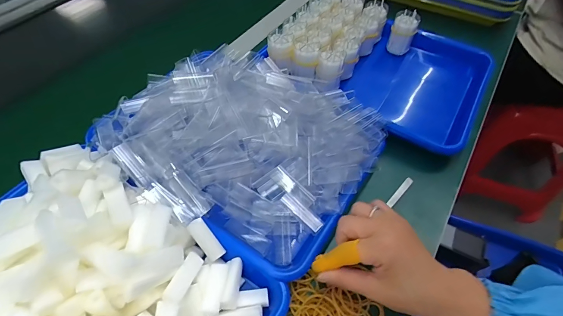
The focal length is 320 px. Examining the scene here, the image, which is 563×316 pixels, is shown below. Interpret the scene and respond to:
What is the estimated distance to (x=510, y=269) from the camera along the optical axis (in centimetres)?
57.6

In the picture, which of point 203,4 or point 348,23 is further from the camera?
point 203,4

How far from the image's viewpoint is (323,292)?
325 millimetres

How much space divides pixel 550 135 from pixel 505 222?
1.508ft

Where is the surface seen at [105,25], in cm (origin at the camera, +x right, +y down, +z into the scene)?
(-123.6, -93.3, 222.9)

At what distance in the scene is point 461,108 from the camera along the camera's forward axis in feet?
1.58

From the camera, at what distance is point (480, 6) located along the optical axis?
0.67 meters

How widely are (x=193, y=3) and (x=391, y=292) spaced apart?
2267mm

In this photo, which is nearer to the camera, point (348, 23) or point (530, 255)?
point (348, 23)

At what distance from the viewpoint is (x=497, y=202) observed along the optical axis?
124.6 cm

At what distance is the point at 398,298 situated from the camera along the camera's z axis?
27.9 centimetres

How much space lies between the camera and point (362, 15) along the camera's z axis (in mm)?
541

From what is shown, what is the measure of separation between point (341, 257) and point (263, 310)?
9.3 centimetres

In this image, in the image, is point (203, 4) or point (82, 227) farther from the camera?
point (203, 4)

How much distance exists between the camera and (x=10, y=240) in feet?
0.82

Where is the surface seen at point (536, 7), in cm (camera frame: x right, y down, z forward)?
(77.2, -45.5, 95.9)

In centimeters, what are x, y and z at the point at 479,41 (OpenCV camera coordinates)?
(45.8, -27.1, 73.5)

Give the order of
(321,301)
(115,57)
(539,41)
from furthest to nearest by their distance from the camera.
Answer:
1. (115,57)
2. (539,41)
3. (321,301)

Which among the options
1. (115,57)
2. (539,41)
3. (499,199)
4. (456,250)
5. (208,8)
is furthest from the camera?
(115,57)

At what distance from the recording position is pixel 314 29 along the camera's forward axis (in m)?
0.50

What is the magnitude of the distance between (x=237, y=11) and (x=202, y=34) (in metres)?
0.32

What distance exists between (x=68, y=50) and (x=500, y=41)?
254.4 cm

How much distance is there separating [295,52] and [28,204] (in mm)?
372
